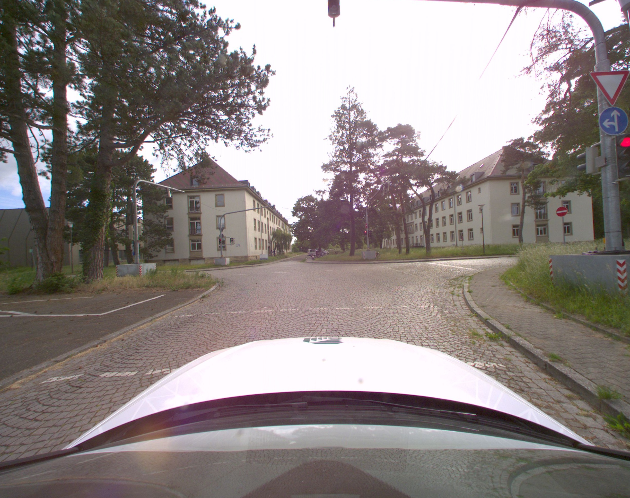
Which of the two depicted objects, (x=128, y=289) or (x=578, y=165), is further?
(x=128, y=289)

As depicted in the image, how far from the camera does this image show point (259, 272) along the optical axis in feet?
59.6

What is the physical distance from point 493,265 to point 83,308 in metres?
20.9

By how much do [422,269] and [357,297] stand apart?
985 cm

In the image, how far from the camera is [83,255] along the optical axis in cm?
1133

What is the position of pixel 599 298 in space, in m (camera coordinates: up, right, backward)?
(-0.89, 4.93, -4.14)

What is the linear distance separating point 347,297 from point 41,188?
46.0 ft

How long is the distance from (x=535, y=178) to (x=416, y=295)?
1781 centimetres

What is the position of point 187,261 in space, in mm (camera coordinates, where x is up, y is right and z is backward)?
(-2188, -21280, -37917)

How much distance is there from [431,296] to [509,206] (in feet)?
139

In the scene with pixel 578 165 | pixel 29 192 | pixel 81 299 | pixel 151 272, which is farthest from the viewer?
pixel 151 272

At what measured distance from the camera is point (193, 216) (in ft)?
125

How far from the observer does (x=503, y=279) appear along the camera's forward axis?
29.3ft

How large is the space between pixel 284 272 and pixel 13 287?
12.9m

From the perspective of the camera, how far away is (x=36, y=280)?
37.5 feet

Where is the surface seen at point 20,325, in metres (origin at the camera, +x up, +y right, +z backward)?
(-1.82, -7.04, -5.56)

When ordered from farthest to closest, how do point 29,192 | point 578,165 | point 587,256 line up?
1. point 29,192
2. point 578,165
3. point 587,256

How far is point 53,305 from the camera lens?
7.52 metres

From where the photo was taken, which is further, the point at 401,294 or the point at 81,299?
the point at 81,299

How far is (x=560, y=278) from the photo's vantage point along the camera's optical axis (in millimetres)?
5273

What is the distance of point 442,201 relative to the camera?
175 feet

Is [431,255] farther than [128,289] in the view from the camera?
Yes

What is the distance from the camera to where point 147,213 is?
3096cm
